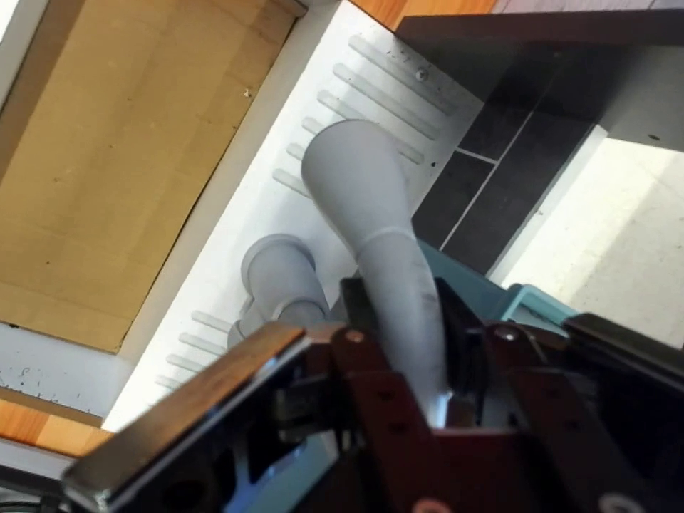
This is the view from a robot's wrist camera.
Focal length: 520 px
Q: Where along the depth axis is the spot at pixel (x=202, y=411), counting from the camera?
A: Approx. 0.096 m
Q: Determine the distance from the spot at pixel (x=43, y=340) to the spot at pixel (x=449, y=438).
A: Approx. 0.419 m
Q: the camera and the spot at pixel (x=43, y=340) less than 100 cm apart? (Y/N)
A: Y
